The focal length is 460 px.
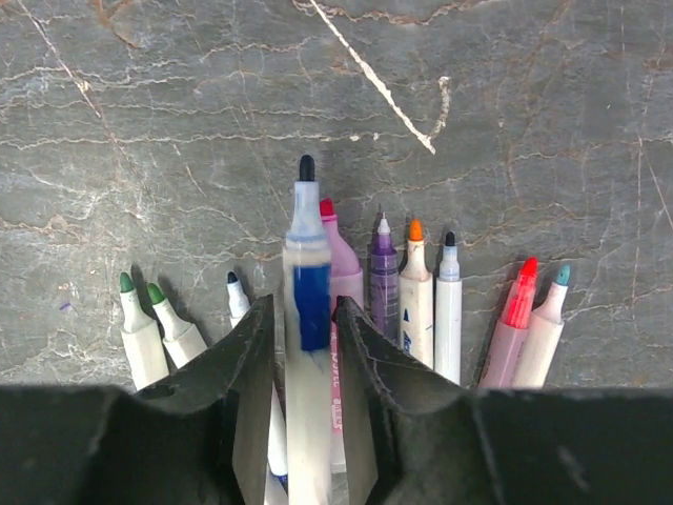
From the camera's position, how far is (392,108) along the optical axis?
15.3 centimetres

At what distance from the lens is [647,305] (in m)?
0.183

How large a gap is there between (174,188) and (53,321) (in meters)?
0.066

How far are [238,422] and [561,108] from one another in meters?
0.149

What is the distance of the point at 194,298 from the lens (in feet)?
0.529

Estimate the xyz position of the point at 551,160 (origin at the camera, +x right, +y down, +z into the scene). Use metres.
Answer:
(0.075, -0.032, 0.164)

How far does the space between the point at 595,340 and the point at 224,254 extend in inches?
5.83

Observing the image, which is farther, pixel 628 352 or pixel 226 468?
pixel 628 352

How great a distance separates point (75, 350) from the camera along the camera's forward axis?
0.528 feet

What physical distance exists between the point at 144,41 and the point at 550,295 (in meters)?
0.164

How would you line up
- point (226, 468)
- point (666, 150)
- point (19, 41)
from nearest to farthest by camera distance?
point (226, 468) < point (19, 41) < point (666, 150)

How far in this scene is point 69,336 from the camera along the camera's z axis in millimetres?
159

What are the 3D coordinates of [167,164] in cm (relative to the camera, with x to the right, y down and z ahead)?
(-5.7, -2.9, 14.9)

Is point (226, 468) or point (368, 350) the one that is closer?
point (226, 468)

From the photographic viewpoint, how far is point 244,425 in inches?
3.11

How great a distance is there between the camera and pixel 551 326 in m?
0.168

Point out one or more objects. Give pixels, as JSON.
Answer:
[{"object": "blue band", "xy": [309, 284]}]

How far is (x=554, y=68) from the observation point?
15.6cm
